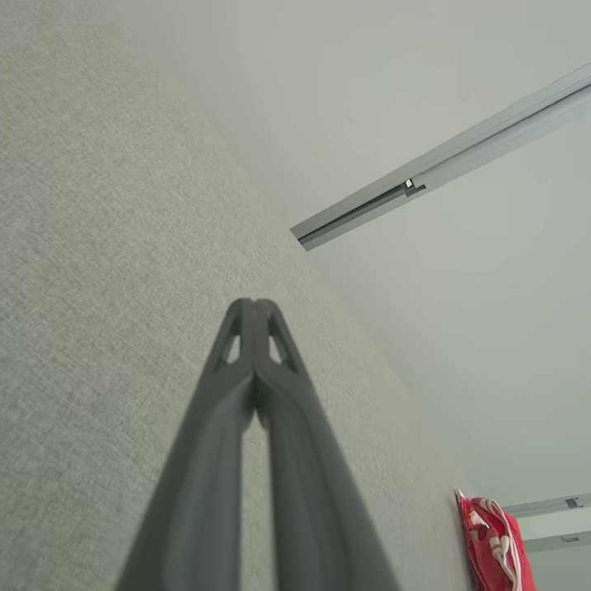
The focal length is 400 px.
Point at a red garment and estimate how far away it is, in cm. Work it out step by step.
Pixel: (499, 563)
Edge pixels: (467, 547), (520, 535)
Size in the image = √((520 − 467)² + (547 − 535)²) = 54 px
Actual size ≈ 6.2 cm
Distance = focal length × actual size ÷ size in the image = 400 × 6.2 ÷ 54 = 45.9 cm
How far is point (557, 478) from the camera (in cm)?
106.9
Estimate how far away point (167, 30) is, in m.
0.652
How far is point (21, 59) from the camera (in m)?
0.236
